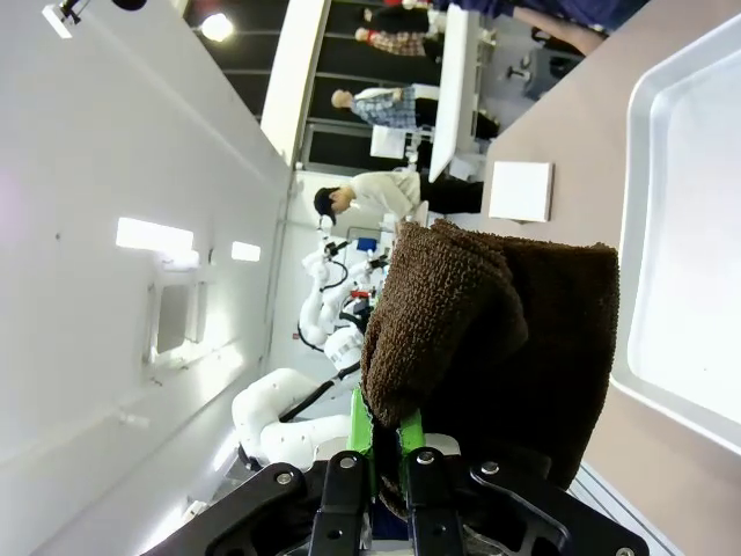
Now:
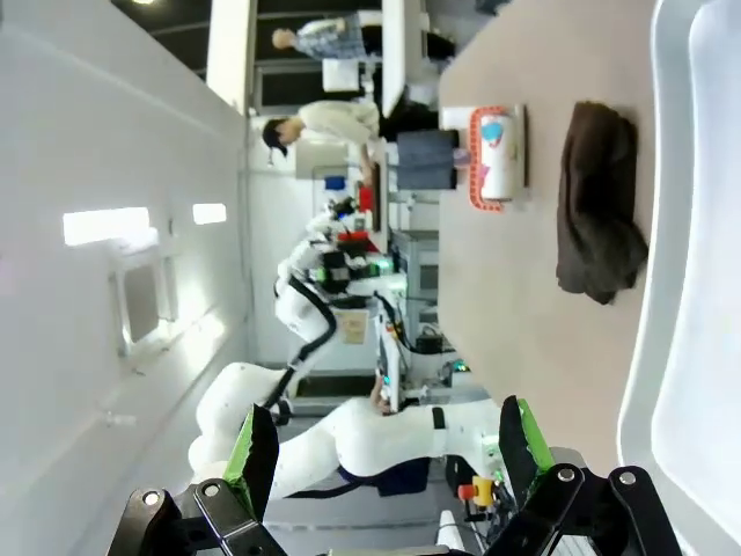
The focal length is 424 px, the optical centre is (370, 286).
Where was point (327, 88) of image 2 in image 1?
[373, 153]
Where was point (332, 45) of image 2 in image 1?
[387, 112]
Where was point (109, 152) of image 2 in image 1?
[170, 171]
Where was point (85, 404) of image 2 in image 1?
[102, 398]
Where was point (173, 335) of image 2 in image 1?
[193, 357]
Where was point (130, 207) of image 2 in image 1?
[178, 228]
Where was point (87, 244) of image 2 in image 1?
[133, 250]
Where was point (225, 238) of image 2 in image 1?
[255, 278]
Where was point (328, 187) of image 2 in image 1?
[359, 247]
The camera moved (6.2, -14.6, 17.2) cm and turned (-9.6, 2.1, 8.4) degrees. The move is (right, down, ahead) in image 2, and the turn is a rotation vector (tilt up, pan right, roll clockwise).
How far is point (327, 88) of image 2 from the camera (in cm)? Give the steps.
Same point in image 1: (373, 153)
Lens distortion: too large to triangulate
Estimated depth ≈ 481.4 cm
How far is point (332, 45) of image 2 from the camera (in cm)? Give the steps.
Same point in image 1: (387, 112)
Lens distortion: too large to triangulate
Estimated depth ≈ 342.5 cm
